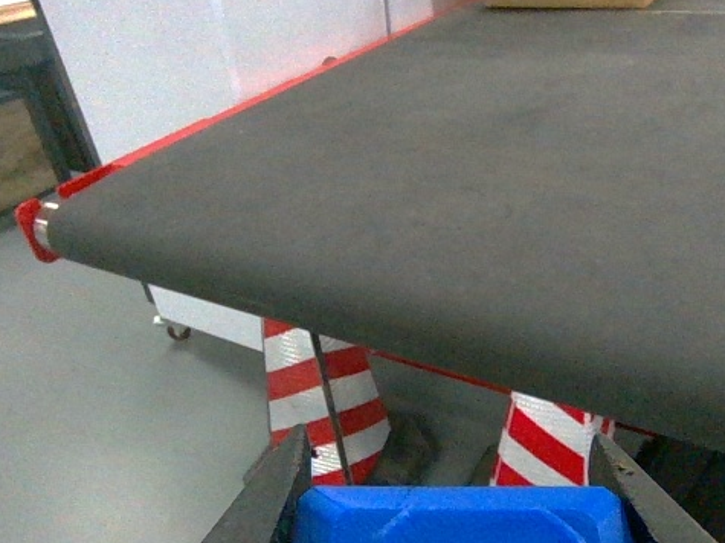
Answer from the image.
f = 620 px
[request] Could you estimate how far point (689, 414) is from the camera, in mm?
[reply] From where the picture was taken, point (689, 414) is about 457 mm away.
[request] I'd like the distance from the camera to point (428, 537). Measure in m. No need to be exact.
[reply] The camera sees point (428, 537) at a depth of 0.07 m.
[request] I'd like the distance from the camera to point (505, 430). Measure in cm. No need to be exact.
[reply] Point (505, 430) has a depth from the camera of 102 cm.
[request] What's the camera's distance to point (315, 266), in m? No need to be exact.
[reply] Point (315, 266) is at a depth of 0.65 m.
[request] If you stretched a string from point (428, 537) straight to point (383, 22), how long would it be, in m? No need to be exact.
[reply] The Euclidean distance from point (428, 537) to point (383, 22) measures 1.66 m.
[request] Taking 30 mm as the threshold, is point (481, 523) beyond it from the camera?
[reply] Yes
